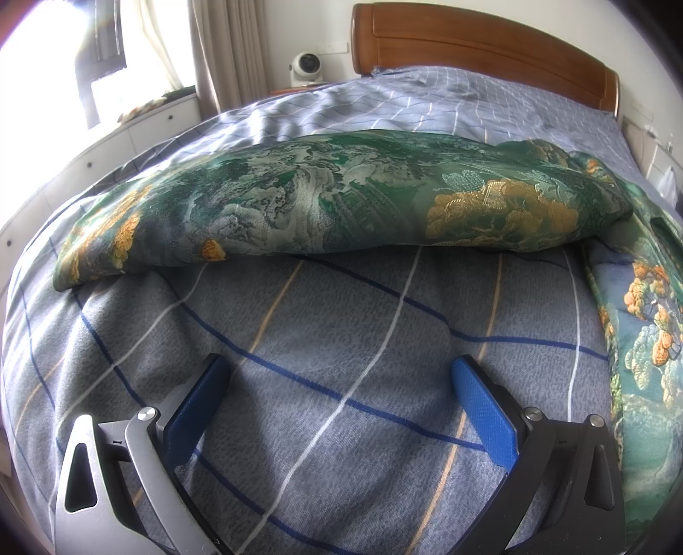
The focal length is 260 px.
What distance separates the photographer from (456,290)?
0.113 m

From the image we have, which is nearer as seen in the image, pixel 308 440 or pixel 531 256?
pixel 308 440

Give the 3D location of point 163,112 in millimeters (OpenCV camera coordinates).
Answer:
(-1214, -1173, 1242)

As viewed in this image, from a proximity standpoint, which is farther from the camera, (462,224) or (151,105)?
(151,105)

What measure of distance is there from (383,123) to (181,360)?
1.040 ft

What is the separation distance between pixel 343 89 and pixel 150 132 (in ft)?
5.261

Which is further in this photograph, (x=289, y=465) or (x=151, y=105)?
(x=151, y=105)

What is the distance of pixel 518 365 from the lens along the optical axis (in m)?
0.085

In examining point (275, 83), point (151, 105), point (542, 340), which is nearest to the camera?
point (542, 340)

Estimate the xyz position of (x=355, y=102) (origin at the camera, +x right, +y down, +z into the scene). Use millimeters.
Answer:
(33, -319, 390)

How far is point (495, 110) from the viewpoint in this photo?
1.780 ft

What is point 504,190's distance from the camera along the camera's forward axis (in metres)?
0.089

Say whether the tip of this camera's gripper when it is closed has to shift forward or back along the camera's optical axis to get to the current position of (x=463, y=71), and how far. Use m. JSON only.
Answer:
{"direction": "forward", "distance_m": 0.752}

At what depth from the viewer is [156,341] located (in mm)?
92

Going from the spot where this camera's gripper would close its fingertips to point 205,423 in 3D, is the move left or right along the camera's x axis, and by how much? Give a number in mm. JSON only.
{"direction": "left", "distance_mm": 46}

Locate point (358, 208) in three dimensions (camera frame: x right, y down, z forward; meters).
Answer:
(0.008, -0.027, 0.094)

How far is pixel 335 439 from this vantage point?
0.078 metres

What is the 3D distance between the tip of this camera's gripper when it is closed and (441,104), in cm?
57.5

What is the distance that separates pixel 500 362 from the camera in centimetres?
8.9

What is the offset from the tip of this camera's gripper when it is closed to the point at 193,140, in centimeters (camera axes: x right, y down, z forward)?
(-28.8, -31.6, 28.0)

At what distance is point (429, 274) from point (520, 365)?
0.194 feet

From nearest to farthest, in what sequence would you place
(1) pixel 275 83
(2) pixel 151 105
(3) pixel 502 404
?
1. (3) pixel 502 404
2. (2) pixel 151 105
3. (1) pixel 275 83

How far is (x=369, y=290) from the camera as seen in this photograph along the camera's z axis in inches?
4.46

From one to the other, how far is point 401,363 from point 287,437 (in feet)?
0.165

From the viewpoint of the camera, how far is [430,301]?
0.357ft

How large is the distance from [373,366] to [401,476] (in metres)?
0.043

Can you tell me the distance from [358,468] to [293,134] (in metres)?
0.314
